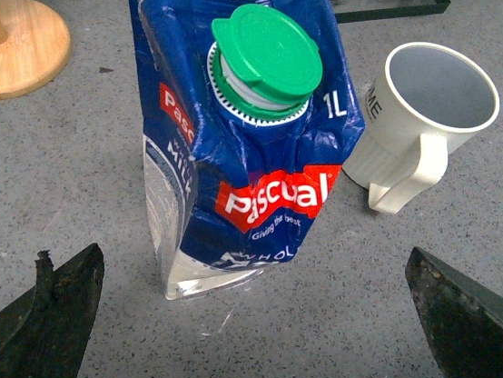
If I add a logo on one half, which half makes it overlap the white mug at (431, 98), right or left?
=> right
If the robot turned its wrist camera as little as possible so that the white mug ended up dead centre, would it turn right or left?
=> right
